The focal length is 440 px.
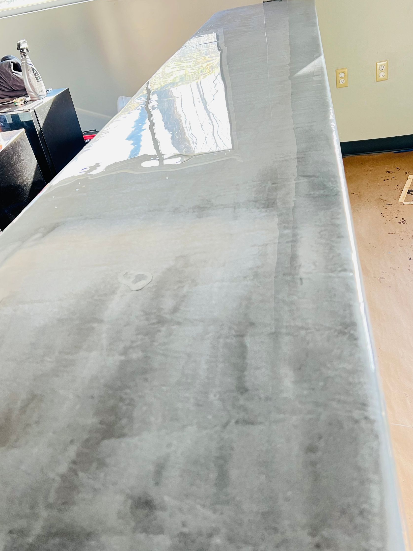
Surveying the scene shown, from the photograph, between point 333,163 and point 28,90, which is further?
point 28,90

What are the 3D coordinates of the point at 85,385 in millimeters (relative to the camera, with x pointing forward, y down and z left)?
(284, 72, 79)

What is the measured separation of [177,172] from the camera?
1.83 feet

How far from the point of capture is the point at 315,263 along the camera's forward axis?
0.33m

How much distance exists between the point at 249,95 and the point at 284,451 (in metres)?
0.68

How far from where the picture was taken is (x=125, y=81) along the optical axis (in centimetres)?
328

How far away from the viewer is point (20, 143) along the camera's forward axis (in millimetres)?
2295

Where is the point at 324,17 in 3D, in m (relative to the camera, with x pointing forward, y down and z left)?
(2.55, -1.51, -0.69)

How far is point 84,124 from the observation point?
3.51 meters

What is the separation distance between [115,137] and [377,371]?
2.00ft

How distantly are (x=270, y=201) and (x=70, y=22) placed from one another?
11.1 feet

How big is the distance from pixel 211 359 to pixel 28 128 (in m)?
2.57

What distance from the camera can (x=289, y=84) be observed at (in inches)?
30.0

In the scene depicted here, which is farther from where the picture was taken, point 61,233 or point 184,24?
point 184,24

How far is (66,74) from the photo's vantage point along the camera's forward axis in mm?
3322

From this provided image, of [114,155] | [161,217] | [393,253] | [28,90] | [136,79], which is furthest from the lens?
[136,79]

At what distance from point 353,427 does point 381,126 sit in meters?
3.03

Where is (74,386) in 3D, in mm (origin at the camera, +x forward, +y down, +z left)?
(284, 72, 86)

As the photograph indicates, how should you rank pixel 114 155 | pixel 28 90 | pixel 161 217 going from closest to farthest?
pixel 161 217 → pixel 114 155 → pixel 28 90

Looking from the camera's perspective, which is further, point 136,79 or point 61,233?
point 136,79

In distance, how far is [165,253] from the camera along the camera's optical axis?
1.31 ft

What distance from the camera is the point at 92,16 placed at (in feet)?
10.1

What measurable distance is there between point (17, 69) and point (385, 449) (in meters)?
3.11
